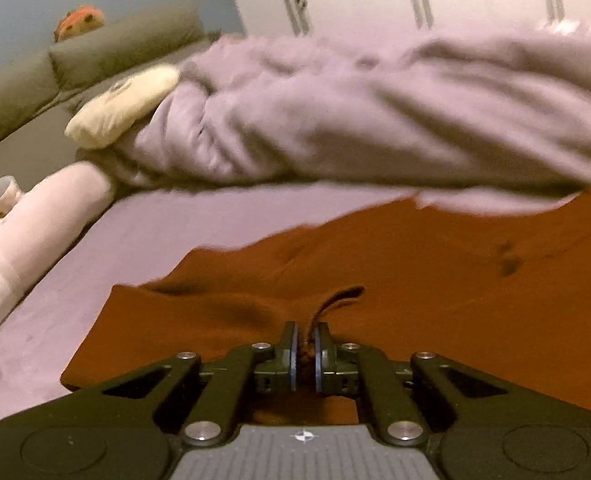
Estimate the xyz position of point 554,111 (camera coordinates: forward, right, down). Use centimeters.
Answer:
(25.9, 26.4, -13.5)

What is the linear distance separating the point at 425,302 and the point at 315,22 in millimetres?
2210

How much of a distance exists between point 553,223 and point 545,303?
100 millimetres

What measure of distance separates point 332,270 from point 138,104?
0.529 m

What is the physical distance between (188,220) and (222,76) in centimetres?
45.8

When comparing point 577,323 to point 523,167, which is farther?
point 523,167

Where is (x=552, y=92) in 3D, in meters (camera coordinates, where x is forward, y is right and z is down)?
(0.265, 0.273, -0.162)

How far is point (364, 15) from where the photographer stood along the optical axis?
1.732 m

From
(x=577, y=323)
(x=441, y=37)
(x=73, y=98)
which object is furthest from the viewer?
(x=73, y=98)

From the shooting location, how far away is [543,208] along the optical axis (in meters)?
0.272

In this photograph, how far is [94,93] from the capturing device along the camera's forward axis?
3.663 ft

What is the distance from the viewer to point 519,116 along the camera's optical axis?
284mm

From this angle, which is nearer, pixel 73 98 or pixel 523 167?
pixel 523 167

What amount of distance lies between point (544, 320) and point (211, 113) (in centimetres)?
53.1

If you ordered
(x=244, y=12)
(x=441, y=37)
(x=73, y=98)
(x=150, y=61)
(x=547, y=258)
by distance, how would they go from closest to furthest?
1. (x=547, y=258)
2. (x=441, y=37)
3. (x=73, y=98)
4. (x=150, y=61)
5. (x=244, y=12)

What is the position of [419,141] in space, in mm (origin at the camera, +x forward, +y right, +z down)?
(345, 135, -108)

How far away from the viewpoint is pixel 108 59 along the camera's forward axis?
1118 millimetres

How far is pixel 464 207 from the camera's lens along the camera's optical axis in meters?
0.316

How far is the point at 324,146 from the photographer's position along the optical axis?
16.39 inches

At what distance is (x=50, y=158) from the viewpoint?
3.096 feet

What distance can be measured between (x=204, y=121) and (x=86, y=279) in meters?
0.312

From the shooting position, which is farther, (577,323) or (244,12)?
(244,12)

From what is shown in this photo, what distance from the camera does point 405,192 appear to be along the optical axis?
0.374 meters
